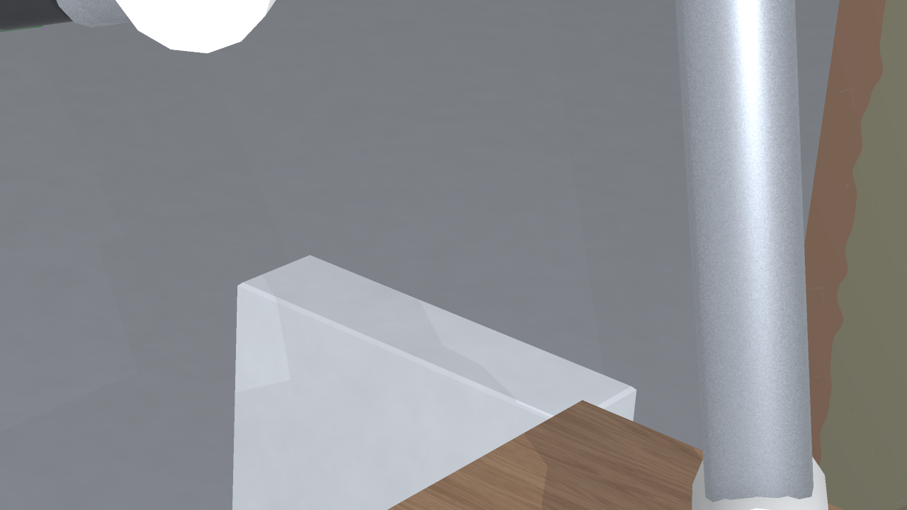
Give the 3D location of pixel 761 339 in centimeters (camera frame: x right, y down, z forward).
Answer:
(14.9, 4.1, 100.3)

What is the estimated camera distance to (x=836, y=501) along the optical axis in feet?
5.565

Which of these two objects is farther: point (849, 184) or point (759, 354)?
point (849, 184)

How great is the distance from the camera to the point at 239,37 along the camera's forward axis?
0.884 meters

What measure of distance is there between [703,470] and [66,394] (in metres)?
2.001

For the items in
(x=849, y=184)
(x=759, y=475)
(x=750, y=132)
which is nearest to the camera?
(x=750, y=132)

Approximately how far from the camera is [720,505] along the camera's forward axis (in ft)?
3.429

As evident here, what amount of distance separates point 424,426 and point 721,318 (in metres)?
1.099

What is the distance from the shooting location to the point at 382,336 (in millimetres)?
2105

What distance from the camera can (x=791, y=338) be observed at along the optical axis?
3.308 ft

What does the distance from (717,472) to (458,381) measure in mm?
999

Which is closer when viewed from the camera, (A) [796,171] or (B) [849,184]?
(A) [796,171]

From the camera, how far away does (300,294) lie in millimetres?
2185

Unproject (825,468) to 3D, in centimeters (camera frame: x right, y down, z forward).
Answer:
(30.5, 17.5, 169.4)

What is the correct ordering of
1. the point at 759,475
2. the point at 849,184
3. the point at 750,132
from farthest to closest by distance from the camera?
the point at 849,184 → the point at 759,475 → the point at 750,132

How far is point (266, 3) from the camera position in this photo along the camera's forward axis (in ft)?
2.875

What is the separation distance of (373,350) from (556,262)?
1.399 m

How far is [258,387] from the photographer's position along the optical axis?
2.228 metres

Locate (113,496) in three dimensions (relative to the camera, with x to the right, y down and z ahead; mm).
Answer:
(-444, 315, 2695)

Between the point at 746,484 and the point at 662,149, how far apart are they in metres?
2.993

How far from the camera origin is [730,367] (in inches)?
39.87
